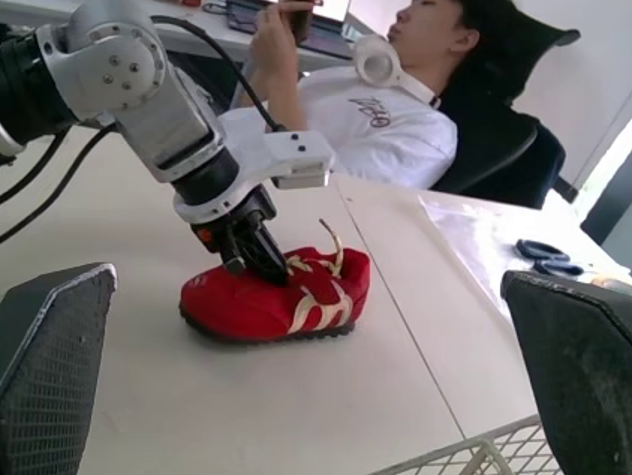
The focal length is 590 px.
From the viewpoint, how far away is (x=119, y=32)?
0.318 m

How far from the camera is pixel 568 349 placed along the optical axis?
3.31 inches

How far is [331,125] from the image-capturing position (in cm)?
96.1

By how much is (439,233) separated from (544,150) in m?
0.310

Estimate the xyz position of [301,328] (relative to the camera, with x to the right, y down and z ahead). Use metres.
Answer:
(-0.011, 0.070, 0.450)

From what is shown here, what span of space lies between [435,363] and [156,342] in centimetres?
23.2

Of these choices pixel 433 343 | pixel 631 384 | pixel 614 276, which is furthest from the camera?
pixel 614 276

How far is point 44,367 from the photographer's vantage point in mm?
69

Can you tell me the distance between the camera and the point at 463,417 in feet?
1.476

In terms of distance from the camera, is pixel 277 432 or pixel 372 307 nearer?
pixel 277 432

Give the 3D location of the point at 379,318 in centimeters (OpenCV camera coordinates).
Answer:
(5.7, 7.3, 53.2)

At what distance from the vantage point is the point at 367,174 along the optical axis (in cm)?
89.8

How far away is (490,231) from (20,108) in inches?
23.17

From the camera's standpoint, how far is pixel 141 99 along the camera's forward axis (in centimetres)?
33.7

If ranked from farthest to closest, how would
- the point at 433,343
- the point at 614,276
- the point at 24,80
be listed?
1. the point at 614,276
2. the point at 433,343
3. the point at 24,80

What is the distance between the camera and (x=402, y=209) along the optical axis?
29.64 inches

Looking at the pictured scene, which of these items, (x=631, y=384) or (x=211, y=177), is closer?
(x=631, y=384)

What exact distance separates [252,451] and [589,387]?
314 millimetres

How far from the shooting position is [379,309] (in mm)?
545

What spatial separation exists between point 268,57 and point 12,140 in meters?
0.635

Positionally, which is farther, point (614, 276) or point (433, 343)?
point (614, 276)

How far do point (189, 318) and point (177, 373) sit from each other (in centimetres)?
5.1

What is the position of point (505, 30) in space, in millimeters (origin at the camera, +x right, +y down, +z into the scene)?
(307, -336, 991)
